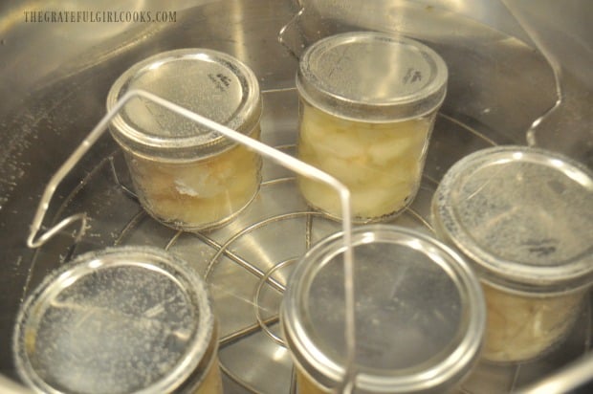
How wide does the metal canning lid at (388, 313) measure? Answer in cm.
Maybe 9.5cm.
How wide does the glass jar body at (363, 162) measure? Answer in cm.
Maybe 7.3cm.
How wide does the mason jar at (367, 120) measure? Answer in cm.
Maybe 7.7cm.
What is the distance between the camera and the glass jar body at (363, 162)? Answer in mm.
The depth is 474mm.
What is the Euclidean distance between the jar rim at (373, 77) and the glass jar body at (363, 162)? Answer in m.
I get 0.050m.
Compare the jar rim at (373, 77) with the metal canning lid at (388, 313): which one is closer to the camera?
The metal canning lid is nearer.
